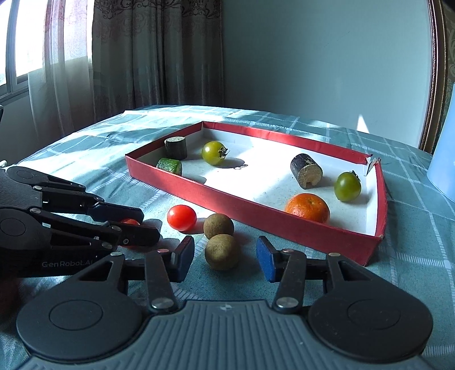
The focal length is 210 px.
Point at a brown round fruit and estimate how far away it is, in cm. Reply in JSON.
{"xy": [221, 248], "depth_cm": 15.1}
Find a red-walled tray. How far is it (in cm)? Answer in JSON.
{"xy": [253, 144], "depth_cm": 36.1}
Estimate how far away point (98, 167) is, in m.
0.316
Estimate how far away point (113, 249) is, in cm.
11.7
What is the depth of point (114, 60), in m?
0.796
